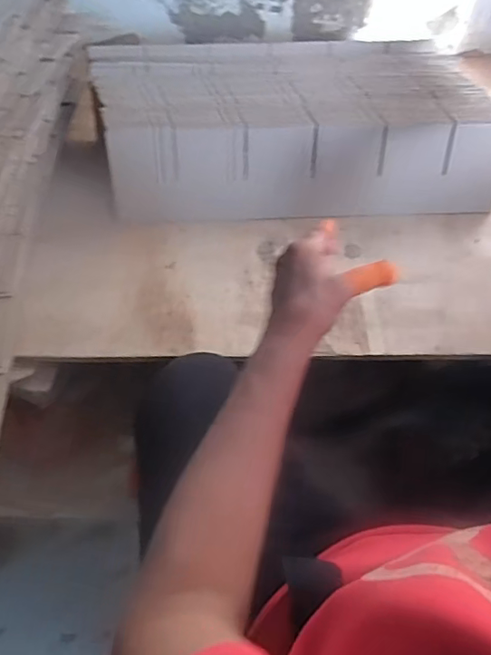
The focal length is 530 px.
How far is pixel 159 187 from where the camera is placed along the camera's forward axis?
75.7cm

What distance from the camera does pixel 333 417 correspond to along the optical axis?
893 millimetres

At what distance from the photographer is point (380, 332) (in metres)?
0.677

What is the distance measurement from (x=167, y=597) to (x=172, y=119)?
2.000ft

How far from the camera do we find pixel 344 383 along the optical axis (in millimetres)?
796

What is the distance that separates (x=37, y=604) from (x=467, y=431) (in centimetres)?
71.8

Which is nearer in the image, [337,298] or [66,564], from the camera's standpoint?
[337,298]

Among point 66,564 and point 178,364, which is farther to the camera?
point 66,564

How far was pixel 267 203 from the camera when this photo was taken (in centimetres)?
79.1

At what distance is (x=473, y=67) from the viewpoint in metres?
1.069

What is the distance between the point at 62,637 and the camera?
78.7 centimetres

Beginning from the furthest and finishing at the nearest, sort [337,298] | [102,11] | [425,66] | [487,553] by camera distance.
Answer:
[102,11], [425,66], [337,298], [487,553]

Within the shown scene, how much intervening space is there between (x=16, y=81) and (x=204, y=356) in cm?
40.6

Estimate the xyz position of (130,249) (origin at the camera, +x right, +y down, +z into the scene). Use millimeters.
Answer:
(-161, -110, 743)

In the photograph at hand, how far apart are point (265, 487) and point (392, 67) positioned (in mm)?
743

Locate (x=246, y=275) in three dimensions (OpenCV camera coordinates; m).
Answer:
(0.002, -0.071, 0.722)

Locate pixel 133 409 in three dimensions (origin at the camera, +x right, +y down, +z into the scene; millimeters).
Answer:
(-139, 102, 664)

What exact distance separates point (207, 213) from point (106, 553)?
541 mm

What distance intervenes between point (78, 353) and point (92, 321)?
5.1 centimetres

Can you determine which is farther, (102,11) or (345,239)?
(102,11)

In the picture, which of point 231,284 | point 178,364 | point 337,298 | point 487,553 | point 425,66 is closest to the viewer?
point 487,553

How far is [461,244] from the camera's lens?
0.771 metres

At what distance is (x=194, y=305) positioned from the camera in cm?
69.5
